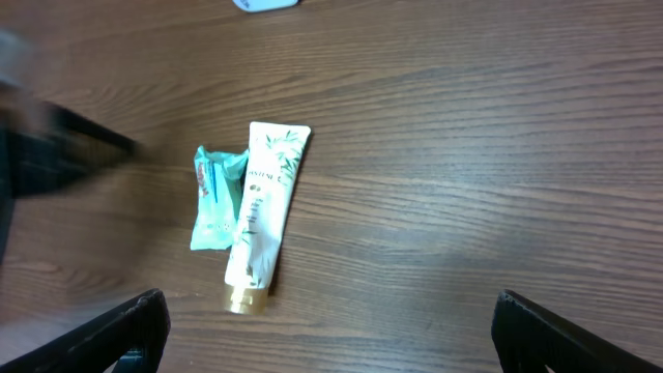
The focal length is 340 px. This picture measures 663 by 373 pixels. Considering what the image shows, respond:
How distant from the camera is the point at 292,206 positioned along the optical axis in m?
0.395

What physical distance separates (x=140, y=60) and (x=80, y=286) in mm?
353

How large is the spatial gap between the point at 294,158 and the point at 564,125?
0.877 feet

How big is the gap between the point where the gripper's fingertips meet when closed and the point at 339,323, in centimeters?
29.0

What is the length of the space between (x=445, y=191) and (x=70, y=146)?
1.067 ft

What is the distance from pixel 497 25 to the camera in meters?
0.341

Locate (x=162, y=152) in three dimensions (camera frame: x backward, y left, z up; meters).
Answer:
(-0.473, 0.235, 0.045)

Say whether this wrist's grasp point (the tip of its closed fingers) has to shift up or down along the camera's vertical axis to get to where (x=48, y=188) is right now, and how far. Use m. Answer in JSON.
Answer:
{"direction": "up", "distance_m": 0.032}

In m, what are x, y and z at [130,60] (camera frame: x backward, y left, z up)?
(-0.519, 0.309, 0.193)

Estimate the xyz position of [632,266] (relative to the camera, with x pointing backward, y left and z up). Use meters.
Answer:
(-0.282, -0.257, -0.069)

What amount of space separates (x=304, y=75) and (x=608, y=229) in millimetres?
346

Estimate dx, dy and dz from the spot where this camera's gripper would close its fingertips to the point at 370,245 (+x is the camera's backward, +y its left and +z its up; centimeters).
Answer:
(-26.4, -4.5, -2.9)

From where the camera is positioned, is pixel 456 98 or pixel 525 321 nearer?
pixel 525 321

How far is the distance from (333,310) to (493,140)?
0.794 feet

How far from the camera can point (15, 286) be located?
1.793 ft

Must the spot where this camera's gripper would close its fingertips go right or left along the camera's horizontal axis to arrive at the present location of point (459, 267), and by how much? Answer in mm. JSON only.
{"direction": "right", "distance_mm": 128}

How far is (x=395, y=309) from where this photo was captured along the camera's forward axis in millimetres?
343

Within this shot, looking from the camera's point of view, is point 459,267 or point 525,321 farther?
point 459,267

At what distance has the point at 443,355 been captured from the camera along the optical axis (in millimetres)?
323

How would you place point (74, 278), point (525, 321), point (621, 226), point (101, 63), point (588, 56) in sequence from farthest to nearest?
point (101, 63), point (74, 278), point (588, 56), point (621, 226), point (525, 321)

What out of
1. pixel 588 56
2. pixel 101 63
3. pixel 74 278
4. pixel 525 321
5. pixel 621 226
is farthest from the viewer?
pixel 101 63

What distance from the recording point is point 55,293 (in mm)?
514

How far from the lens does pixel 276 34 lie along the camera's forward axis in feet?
1.416

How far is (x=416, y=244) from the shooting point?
1.125 ft

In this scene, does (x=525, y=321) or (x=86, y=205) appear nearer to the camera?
(x=525, y=321)

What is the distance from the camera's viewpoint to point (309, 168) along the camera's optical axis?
39.3cm

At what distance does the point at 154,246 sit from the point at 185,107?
0.197m
